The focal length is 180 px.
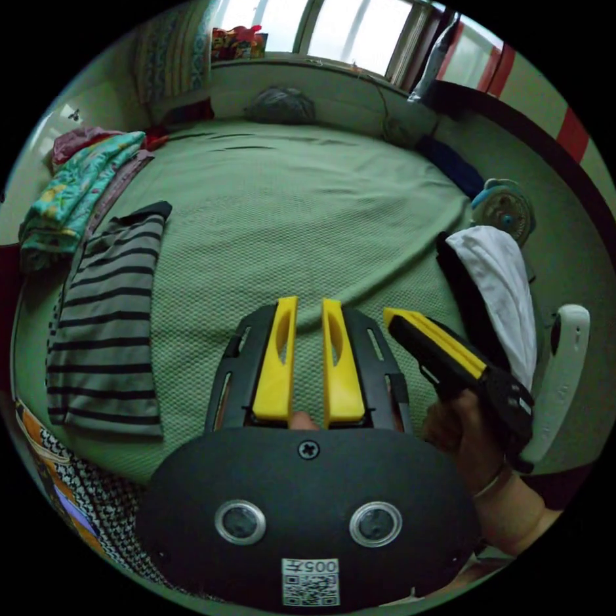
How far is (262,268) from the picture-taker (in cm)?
33.1

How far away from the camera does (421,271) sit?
408 millimetres

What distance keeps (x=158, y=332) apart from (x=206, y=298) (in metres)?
0.109

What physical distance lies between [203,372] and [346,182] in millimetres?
674

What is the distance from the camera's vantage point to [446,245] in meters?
0.386

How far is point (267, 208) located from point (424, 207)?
0.596 metres

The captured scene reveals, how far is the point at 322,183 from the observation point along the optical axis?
1.665ft

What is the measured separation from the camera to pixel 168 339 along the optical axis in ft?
0.843

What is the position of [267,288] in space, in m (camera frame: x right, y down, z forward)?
(-0.070, -0.034, 0.318)

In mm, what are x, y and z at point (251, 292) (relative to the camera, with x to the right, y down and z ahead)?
(-97, -27, 308)

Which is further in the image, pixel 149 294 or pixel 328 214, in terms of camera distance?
pixel 328 214

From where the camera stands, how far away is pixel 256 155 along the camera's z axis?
562 mm

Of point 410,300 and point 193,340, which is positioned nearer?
point 193,340

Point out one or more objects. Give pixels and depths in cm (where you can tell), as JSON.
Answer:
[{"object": "striped polo shirt", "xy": [105, 325]}, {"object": "green bed", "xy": [309, 208], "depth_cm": 43.6}, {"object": "patterned bag", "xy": [73, 509]}, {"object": "small fan", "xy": [503, 208]}]

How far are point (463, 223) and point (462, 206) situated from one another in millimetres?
243

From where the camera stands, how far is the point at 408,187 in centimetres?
64.2

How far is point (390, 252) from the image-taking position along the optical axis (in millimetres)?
415

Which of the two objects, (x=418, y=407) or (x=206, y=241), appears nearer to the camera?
(x=418, y=407)
